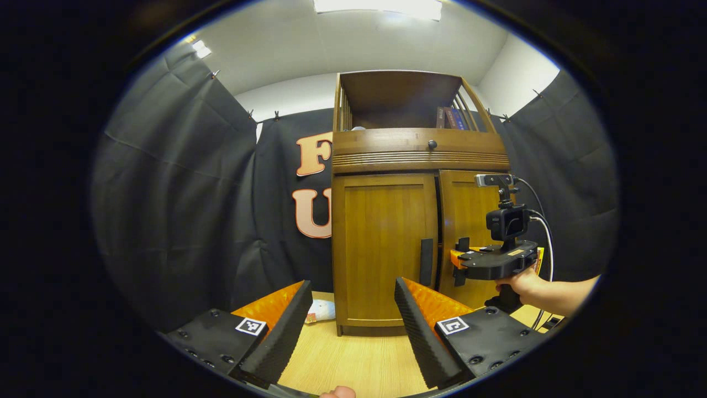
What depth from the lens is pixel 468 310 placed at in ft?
0.24

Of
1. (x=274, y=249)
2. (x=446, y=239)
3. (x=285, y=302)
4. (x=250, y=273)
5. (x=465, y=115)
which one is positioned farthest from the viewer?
(x=274, y=249)

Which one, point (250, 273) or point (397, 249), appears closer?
point (397, 249)

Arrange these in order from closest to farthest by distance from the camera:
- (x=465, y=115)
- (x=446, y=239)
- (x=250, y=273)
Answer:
1. (x=446, y=239)
2. (x=465, y=115)
3. (x=250, y=273)

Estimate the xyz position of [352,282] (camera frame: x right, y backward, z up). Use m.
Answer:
(-0.001, -0.440, -0.250)

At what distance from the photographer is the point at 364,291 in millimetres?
432

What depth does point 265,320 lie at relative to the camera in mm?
74

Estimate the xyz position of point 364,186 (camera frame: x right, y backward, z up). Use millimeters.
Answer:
(34, -472, 48)

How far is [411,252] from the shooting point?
1.413ft

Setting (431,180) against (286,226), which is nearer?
(431,180)

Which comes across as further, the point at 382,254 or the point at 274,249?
the point at 274,249

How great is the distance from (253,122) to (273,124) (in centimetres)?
16.7

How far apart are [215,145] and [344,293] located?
3.160 ft

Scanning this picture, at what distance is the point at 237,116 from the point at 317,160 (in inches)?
26.00

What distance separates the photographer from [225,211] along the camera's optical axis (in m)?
0.75

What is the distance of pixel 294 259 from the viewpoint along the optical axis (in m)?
1.02

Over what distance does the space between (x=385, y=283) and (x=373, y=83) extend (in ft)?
3.09

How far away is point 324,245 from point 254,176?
2.270 feet

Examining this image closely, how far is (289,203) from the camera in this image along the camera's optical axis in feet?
3.47

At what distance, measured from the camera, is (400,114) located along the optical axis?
88.9 cm

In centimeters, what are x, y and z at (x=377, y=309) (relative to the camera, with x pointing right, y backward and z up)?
(7.3, -42.0, -35.4)

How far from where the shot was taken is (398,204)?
45.5 centimetres

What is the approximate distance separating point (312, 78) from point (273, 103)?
25.31 inches
